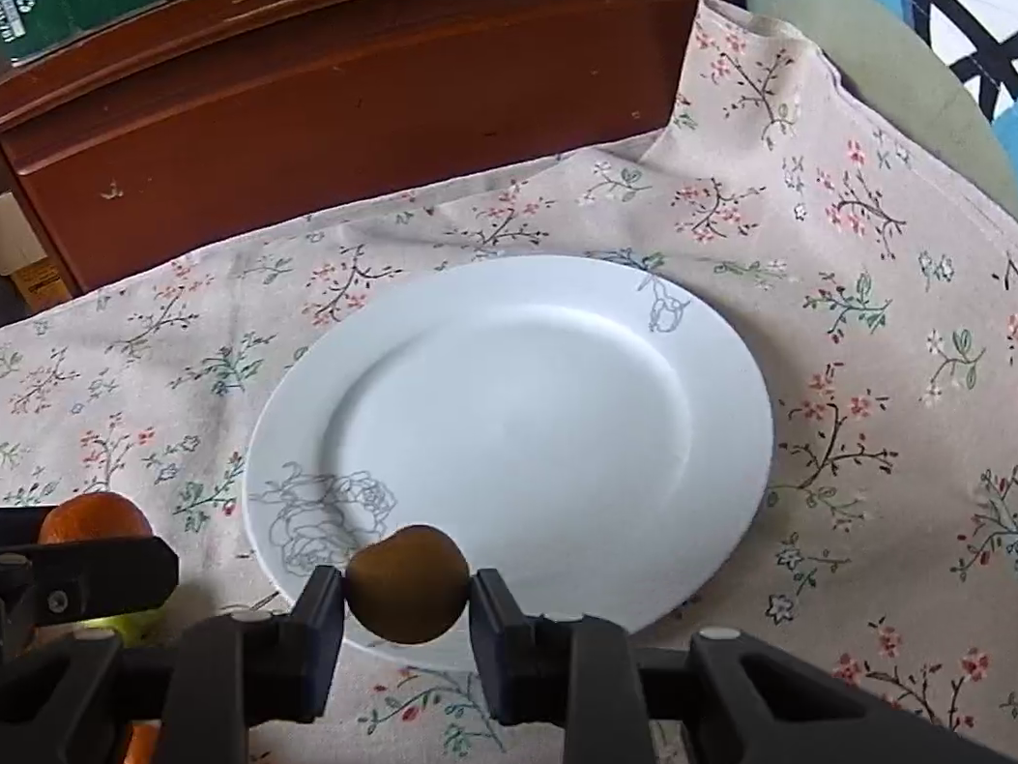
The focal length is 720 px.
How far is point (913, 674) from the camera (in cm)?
17.0
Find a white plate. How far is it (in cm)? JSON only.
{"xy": [575, 417], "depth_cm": 27.7}
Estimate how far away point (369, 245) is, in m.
0.389
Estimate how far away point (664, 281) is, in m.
0.300
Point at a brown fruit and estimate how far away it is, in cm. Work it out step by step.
Location: (409, 578)
Endpoints: (354, 616), (464, 559)
Size in pixels = sqrt((464 - 354)**2 + (616 - 559)**2) = 124 px
Physical size ~ 2.5 cm
Depth = focal length * physical size / size in pixels = 720 * 2.5 / 124 = 14.5 cm
